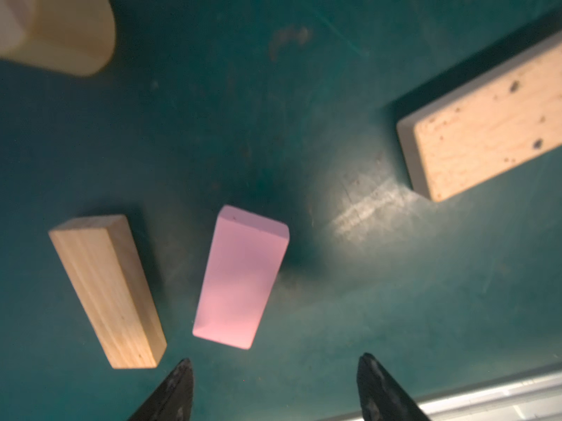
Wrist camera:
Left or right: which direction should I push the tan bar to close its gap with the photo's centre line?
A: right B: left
A: right
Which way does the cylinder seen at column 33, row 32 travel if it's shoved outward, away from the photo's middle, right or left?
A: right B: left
B: left
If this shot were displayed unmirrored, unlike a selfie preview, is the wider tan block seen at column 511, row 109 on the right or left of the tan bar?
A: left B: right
B: right
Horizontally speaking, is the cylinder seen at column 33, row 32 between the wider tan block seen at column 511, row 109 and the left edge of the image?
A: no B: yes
B: yes
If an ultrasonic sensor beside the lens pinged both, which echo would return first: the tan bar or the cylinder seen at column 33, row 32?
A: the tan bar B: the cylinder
B: the cylinder
